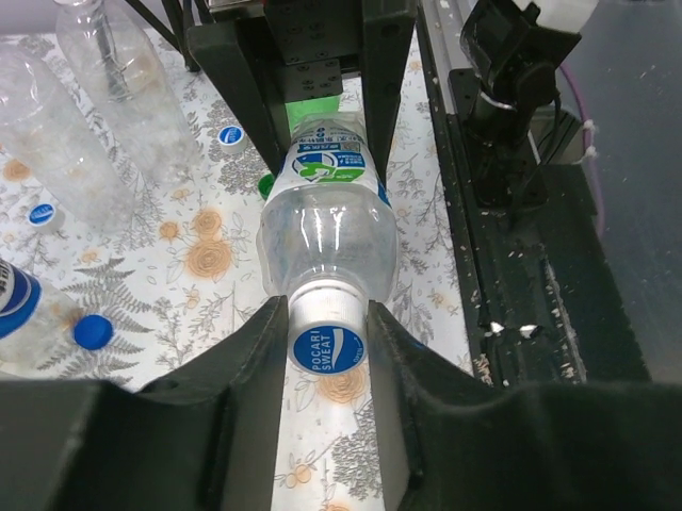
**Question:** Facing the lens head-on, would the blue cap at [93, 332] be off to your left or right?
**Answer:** right

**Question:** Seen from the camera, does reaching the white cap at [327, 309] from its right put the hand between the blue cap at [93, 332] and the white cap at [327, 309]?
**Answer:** no

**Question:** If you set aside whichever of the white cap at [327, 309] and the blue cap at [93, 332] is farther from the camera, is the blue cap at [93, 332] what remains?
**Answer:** no

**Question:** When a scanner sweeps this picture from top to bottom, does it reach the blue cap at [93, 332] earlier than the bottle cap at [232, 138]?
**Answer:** no

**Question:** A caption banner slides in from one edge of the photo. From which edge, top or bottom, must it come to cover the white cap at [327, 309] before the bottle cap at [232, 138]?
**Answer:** bottom

